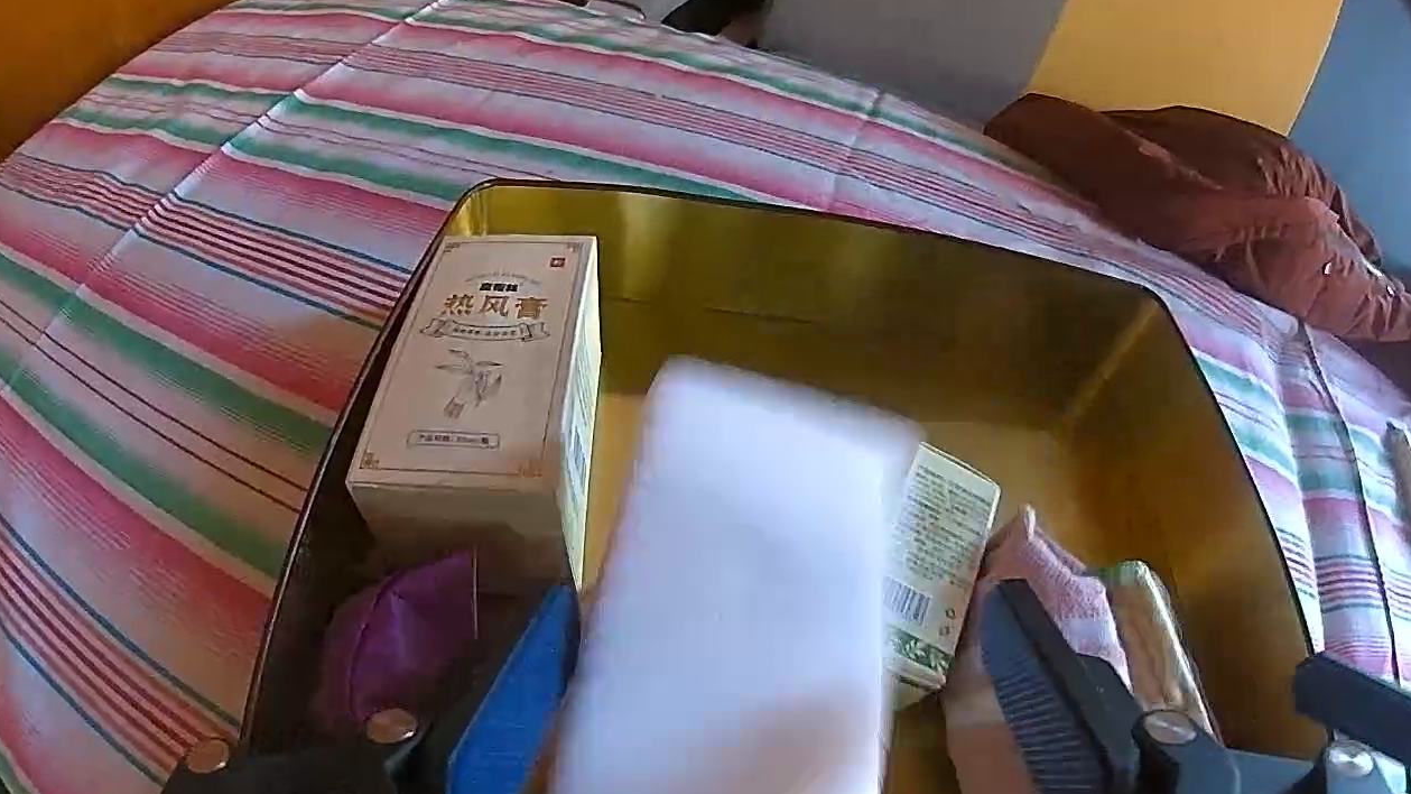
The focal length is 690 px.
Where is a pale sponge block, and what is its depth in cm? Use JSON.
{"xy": [727, 696], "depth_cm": 11.0}
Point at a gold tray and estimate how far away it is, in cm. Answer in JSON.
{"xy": [1058, 378], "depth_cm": 28.6}
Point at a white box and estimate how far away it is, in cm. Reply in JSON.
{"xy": [479, 428], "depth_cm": 14.9}
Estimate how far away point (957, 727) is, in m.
0.158
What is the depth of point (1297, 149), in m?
0.455
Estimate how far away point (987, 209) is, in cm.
36.2
